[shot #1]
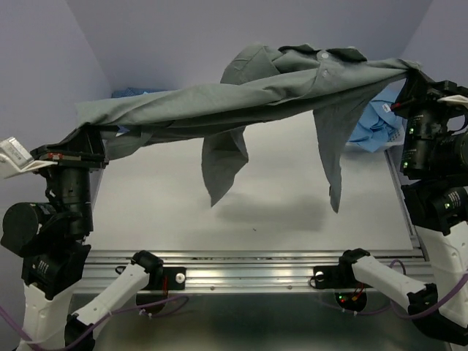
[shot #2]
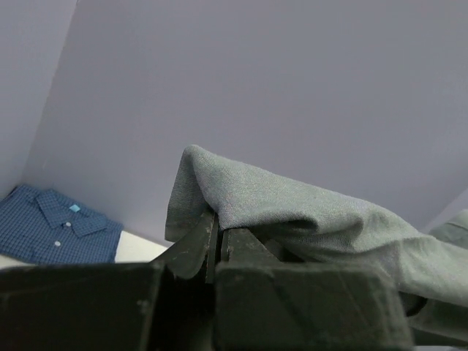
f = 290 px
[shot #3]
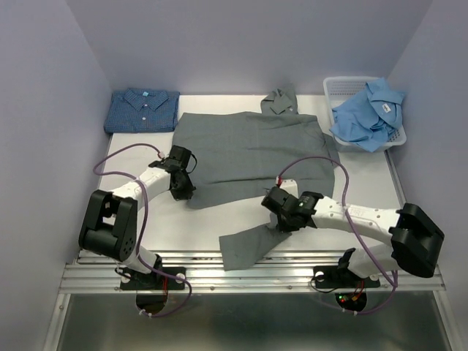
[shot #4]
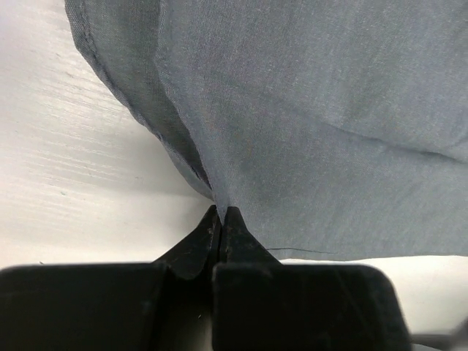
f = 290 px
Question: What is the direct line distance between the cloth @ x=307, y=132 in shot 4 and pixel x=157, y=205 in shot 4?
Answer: 0.088 m

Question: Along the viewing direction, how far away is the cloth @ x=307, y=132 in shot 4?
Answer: 0.140 m

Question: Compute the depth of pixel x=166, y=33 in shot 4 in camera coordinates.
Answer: 0.111 m

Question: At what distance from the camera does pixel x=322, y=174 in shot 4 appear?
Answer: 0.154 m

